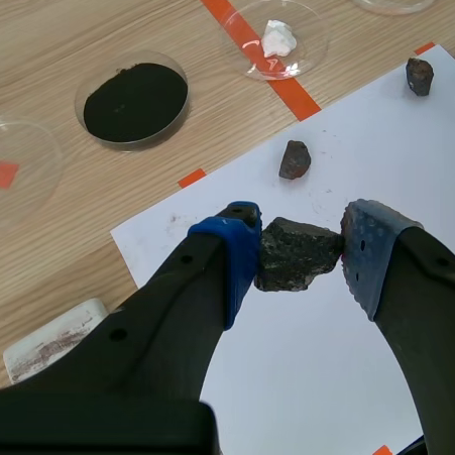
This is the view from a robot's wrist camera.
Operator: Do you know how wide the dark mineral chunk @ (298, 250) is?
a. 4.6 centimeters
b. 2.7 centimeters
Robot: b. 2.7 centimeters
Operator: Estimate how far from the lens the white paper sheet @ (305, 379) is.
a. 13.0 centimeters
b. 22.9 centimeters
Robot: b. 22.9 centimeters
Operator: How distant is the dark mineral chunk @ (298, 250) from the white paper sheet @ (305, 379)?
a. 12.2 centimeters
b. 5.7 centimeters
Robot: a. 12.2 centimeters
